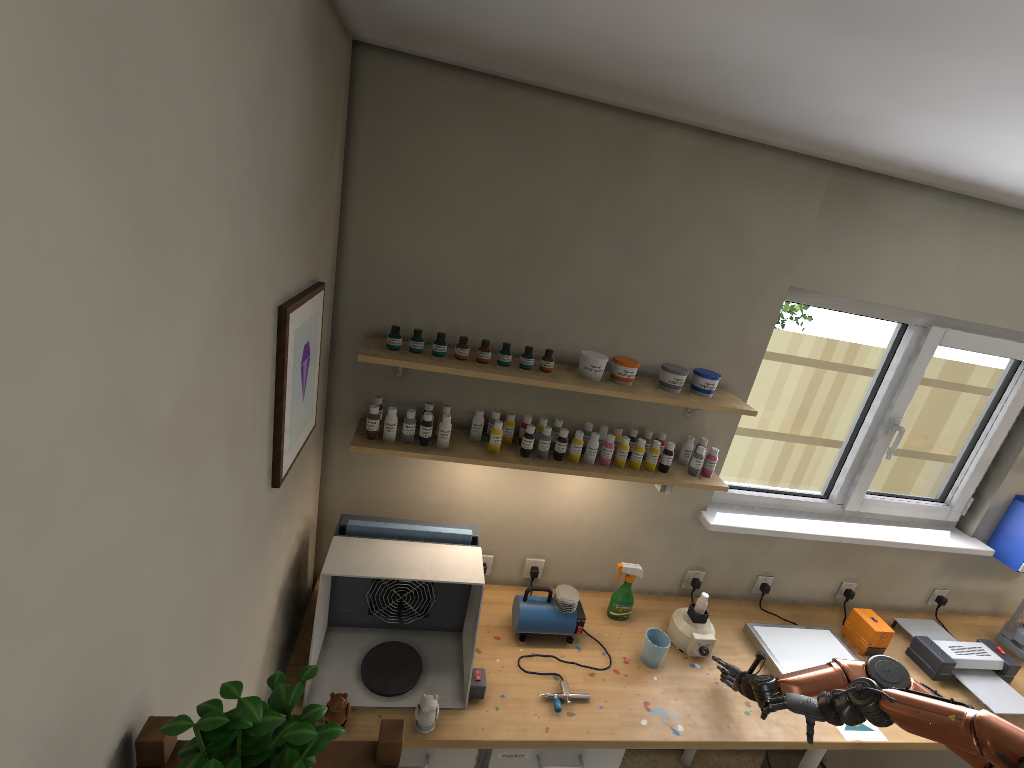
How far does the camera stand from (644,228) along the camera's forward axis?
1.413 meters

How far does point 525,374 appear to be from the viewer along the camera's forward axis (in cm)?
135.6

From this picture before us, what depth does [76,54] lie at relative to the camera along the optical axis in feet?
1.150

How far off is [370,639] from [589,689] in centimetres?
66.7

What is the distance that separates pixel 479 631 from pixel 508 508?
0.394 meters

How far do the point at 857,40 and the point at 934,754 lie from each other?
2412mm

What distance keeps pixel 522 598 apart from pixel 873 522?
58.05 inches

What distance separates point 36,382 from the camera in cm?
35.6

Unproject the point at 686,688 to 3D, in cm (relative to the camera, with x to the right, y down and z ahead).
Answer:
(54.1, 94.5, 152.3)

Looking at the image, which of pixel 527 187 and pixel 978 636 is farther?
pixel 978 636

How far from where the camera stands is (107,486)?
0.457 metres

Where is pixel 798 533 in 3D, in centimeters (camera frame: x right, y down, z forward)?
(104.0, 54.3, 178.2)

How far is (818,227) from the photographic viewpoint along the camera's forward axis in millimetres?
1476

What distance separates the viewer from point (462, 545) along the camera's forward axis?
56.63 inches

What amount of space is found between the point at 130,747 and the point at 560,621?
1.204 meters

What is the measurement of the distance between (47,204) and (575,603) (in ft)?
5.129

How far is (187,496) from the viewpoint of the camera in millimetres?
628

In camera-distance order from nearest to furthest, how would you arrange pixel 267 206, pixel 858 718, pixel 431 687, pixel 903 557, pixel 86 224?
1. pixel 86 224
2. pixel 267 206
3. pixel 858 718
4. pixel 431 687
5. pixel 903 557

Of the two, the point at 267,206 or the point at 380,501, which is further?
the point at 380,501

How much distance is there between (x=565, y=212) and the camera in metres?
1.371

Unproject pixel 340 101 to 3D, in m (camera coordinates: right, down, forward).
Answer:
(-0.398, -0.656, 1.140)

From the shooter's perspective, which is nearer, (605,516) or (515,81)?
(515,81)

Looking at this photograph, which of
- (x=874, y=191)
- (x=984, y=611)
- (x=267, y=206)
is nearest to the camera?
(x=267, y=206)
